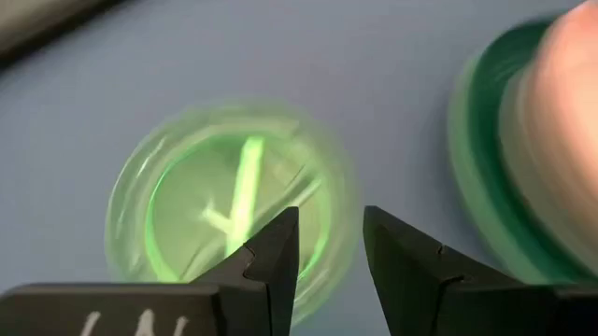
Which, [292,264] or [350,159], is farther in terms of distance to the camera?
[350,159]

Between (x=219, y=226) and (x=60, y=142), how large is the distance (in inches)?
5.11

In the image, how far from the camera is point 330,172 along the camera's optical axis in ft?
0.728

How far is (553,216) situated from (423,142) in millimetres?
97

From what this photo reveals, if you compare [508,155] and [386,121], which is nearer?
[508,155]

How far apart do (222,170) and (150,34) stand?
5.50 inches

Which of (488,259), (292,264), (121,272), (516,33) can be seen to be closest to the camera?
(292,264)

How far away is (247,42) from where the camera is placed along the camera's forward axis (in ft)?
0.846

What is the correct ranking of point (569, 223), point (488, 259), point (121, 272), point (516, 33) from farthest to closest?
point (516, 33) → point (488, 259) → point (121, 272) → point (569, 223)

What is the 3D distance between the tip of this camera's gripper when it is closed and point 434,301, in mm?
53

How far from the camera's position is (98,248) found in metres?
0.190

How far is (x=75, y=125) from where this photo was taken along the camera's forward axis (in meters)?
0.218

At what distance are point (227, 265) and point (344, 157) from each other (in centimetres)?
17.3

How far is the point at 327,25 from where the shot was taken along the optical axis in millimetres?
272

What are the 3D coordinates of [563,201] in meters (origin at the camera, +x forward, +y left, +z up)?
(0.160, -0.140, -0.016)

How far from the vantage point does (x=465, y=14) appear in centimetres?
29.3

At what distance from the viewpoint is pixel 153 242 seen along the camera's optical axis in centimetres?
19.4

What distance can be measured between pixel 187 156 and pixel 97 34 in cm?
13.8

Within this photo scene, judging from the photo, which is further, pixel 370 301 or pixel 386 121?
pixel 386 121

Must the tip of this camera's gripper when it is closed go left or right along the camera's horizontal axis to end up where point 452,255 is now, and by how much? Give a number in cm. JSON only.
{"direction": "right", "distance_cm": 2.4}

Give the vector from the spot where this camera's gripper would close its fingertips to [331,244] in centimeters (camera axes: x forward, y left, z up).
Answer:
(9.4, -1.0, -3.0)

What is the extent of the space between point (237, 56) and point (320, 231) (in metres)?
0.159

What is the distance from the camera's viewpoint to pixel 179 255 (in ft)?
0.631

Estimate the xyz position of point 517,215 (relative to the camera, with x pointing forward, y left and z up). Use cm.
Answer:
(17.7, -12.7, -2.6)

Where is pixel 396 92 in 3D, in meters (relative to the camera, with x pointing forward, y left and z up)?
(0.253, -0.080, 0.066)

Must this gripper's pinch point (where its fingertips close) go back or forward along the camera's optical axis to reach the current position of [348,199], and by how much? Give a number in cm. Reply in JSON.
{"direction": "forward", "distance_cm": 10.6}

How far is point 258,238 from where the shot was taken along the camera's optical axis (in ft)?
0.256
